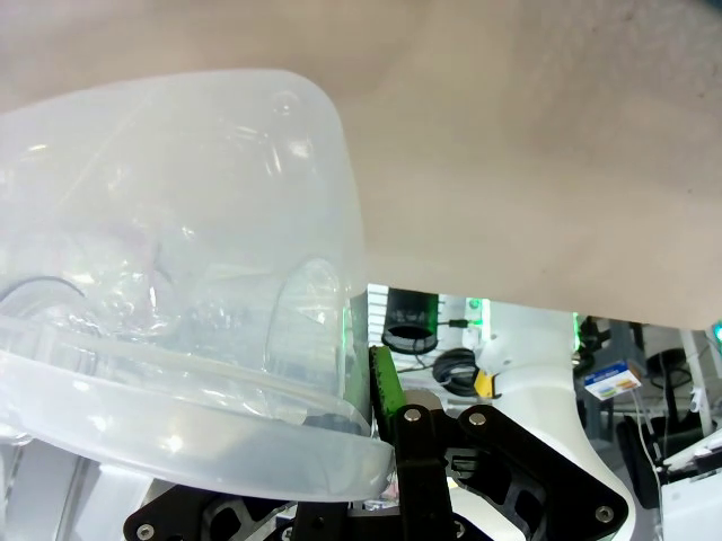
The photo places point (x=565, y=401) at a depth of 0.438 metres.
Comparing point (x=368, y=237) with point (x=650, y=17), the object at greater depth is point (x=368, y=237).
The difference in camera distance, point (x=73, y=498) minus point (x=500, y=251), is 1.864 metres.
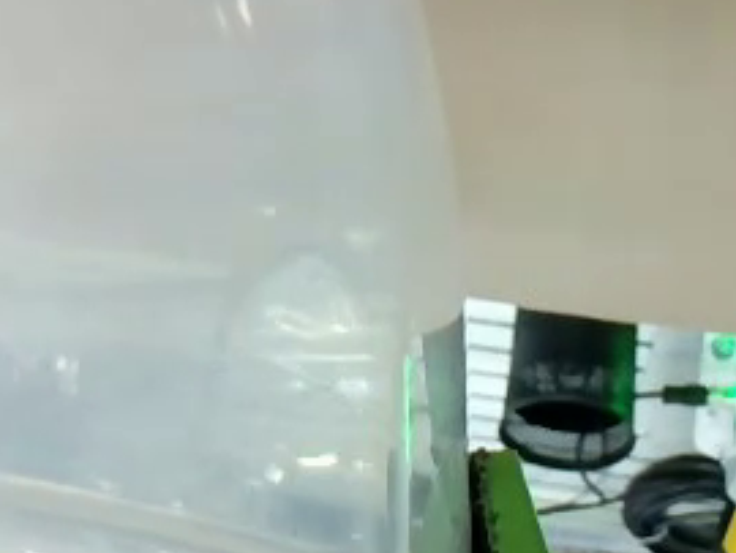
The photo places point (x=467, y=74) at a depth of 0.306 metres.
Comparing point (x=527, y=42) with point (x=671, y=527), the object at greater depth is point (x=671, y=527).
The difference in camera distance, point (x=696, y=548) minus point (x=699, y=140), is 0.471 metres.
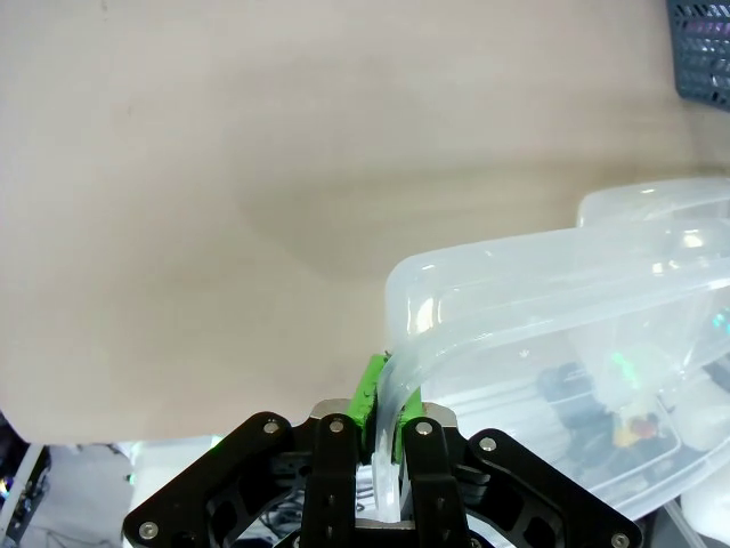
The photo places point (x=449, y=75) at a depth of 0.289 metres.
Comparing point (x=260, y=66) with point (x=26, y=347), the object at greater depth is point (x=26, y=347).
The difference in camera distance, point (x=56, y=493) minus point (x=610, y=127), is 1.158 metres.
